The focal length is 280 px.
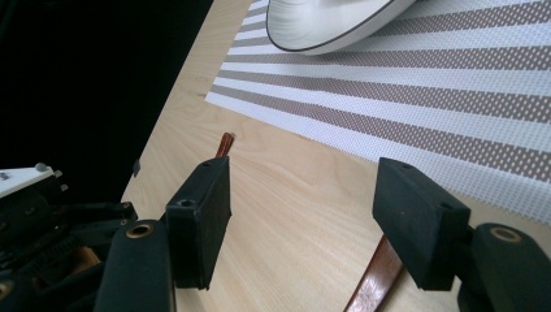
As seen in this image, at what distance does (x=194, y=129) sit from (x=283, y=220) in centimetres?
24.0

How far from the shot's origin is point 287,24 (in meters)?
0.257

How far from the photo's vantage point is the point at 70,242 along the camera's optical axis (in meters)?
0.240

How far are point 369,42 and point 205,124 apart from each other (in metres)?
0.235

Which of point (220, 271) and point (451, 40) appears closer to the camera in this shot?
point (451, 40)

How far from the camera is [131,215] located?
0.265 m

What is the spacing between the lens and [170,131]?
47.2cm

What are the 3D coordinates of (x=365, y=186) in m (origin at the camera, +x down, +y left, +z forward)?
(0.018, -0.052, 0.163)

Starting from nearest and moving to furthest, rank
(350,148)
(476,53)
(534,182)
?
1. (534,182)
2. (476,53)
3. (350,148)

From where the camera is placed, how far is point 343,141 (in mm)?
186

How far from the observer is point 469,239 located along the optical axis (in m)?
0.069

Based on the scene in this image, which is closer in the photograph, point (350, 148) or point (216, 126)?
point (350, 148)

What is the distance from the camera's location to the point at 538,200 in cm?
10.5

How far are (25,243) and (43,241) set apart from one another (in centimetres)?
1.2

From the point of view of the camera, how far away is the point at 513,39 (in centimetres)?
13.0

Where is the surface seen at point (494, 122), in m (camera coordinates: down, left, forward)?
(-0.015, -0.098, 0.125)
